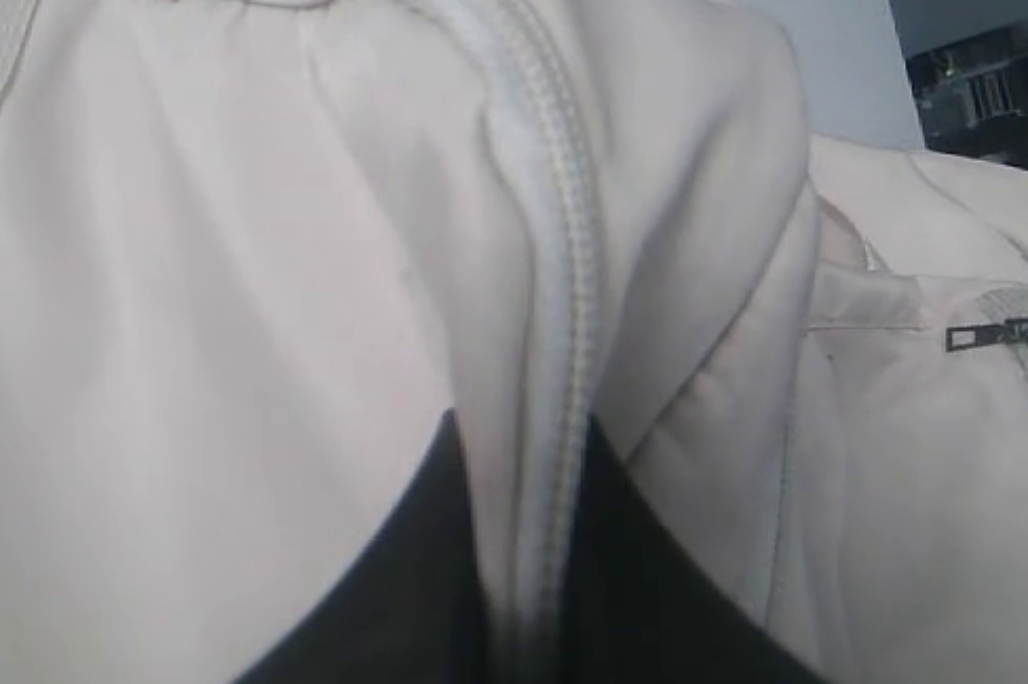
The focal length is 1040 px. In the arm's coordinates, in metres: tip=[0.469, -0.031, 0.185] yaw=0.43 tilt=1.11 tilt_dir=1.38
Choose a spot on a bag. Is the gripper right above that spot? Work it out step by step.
Bag: pixel (364, 476)
Spot straight below the gripper: (26, 573)
Error right in the image: about 0.050 m
Error up in the image: about 0.021 m
Image right, in the arm's axes = (cos(yaw), sin(yaw)) = (cos(0.43), sin(0.43)) = (0.909, 0.417)
Image up, in the arm's axes = (-sin(yaw), cos(yaw)) = (-0.417, 0.909)
Move = error right * image right + error up * image up = 0.050 * (0.909, 0.417) + 0.021 * (-0.417, 0.909) = (0.037, 0.040) m
New position = tip + move = (0.469, -0.031) + (0.037, 0.040) = (0.506, 0.009) m
Distance to move = sqrt(0.037^2 + 0.040^2) = 0.054 m
Lined up (within 0.02 m)? 0.054 >= 0.02, so no
